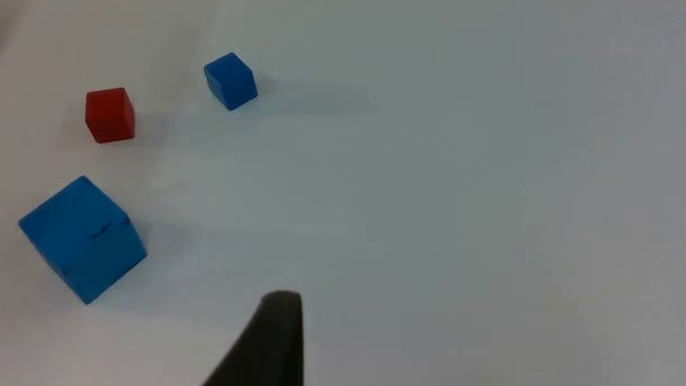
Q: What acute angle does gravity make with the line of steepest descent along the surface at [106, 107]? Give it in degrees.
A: 85
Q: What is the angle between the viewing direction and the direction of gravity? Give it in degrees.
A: 37
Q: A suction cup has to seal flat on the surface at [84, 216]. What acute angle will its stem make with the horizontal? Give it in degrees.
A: 90
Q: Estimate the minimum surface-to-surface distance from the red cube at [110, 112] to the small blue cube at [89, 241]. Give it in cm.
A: 7.7
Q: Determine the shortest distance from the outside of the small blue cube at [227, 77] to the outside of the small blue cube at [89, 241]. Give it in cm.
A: 12.7
